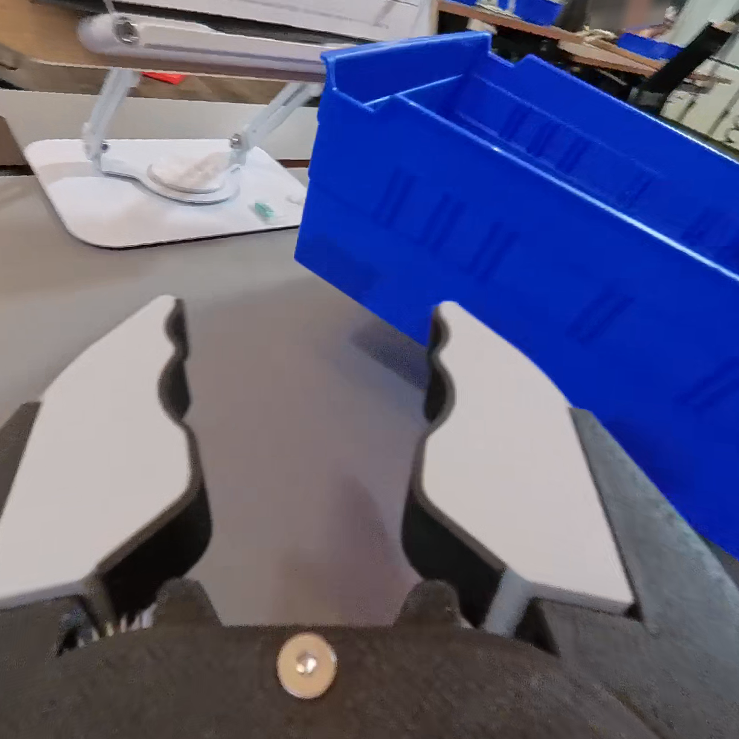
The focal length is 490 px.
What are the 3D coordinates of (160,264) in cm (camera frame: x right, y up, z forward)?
(-14.8, 7.4, 31.8)

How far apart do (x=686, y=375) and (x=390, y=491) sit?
0.137 meters

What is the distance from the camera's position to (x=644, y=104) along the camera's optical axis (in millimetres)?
3088

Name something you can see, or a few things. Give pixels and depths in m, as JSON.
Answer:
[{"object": "bin", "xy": [582, 319], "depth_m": 0.196}, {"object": "white stand", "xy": [168, 194], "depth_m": 0.368}]

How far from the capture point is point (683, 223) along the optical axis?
340 millimetres

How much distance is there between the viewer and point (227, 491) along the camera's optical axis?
0.223 meters

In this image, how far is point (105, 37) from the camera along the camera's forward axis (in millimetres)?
210

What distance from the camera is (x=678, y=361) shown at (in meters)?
0.188

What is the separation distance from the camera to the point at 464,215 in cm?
19.2

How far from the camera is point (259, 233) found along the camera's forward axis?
387mm

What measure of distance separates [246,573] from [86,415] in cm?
14.2

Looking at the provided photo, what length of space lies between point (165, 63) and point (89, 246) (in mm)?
132

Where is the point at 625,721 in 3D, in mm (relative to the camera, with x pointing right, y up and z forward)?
(23, -33, 52)

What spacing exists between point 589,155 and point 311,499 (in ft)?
0.956

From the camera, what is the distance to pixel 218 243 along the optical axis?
0.359 meters
